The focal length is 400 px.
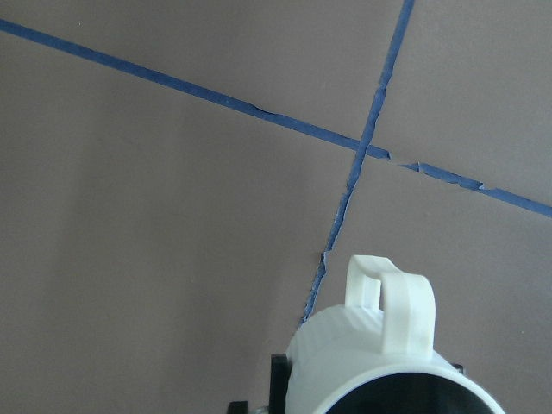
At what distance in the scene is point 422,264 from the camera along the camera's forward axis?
1.283 feet

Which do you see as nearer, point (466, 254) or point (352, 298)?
point (352, 298)

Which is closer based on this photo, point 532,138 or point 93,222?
point 93,222

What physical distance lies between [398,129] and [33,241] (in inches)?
13.98

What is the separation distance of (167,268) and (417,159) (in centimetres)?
25.9

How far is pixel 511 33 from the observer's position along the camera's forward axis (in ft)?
1.27

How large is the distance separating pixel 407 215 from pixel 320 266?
0.322 feet

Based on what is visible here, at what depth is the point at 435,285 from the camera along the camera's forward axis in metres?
0.39

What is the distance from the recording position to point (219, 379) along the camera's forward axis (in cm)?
38.3

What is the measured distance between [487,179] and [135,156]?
337mm

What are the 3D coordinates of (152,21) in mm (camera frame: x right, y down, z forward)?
(-113, -170, 364)

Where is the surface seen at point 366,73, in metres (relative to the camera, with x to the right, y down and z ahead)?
(0.085, -0.128, 0.379)

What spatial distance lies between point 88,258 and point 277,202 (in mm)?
182

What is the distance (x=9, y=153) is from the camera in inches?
14.21

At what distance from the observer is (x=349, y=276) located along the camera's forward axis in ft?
0.75

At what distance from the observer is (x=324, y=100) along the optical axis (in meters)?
0.38

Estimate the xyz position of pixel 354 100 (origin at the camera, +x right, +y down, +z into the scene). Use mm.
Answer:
(73, -103, 379)

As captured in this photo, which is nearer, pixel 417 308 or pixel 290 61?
pixel 417 308

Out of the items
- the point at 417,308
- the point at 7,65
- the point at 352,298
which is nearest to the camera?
the point at 417,308

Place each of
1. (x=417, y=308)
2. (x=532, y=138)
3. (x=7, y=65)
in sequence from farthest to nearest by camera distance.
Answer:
1. (x=532, y=138)
2. (x=7, y=65)
3. (x=417, y=308)

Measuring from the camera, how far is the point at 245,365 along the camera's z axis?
0.38 m

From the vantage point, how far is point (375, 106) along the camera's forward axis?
381mm

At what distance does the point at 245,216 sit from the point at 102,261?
138 mm
